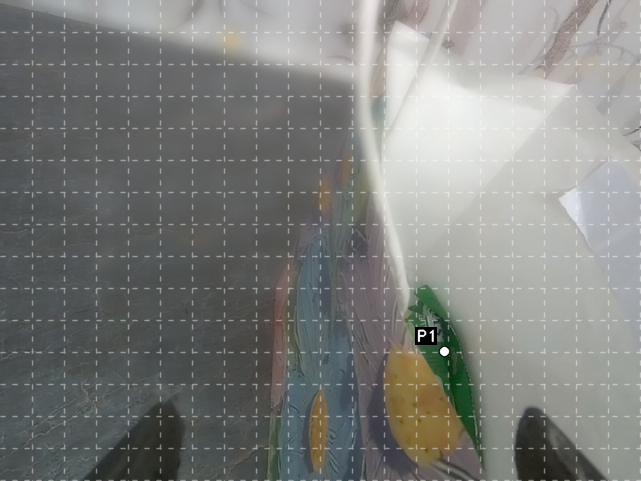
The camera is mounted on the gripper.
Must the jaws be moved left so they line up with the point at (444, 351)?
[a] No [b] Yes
[a]
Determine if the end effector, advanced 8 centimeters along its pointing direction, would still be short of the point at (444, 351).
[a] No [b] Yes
[b]
